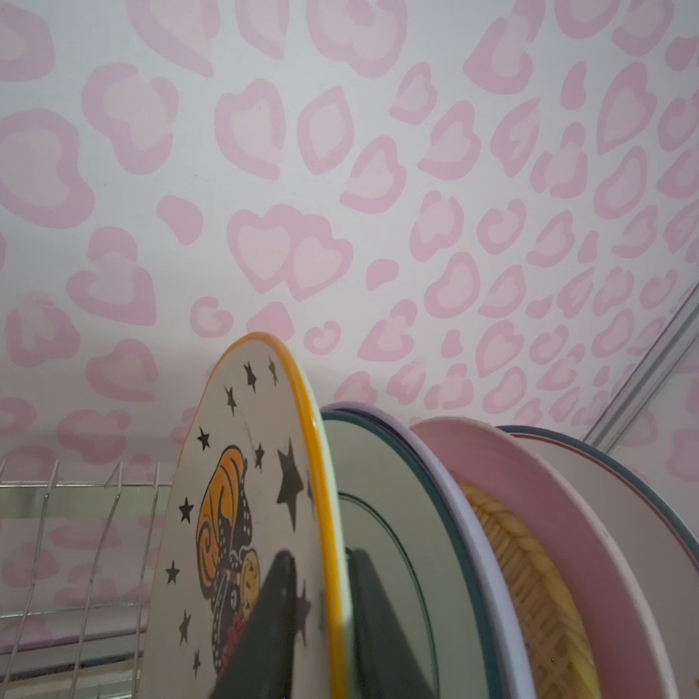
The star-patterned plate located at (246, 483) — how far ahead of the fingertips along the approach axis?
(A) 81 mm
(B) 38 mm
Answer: (B)
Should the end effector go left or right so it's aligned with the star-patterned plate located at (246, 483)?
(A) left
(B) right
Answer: (A)
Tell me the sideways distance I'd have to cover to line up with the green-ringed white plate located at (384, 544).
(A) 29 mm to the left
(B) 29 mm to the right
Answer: (B)
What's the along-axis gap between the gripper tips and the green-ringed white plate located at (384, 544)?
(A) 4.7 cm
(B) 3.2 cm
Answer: (A)
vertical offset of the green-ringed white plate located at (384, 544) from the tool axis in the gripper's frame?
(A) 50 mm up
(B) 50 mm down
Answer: (B)
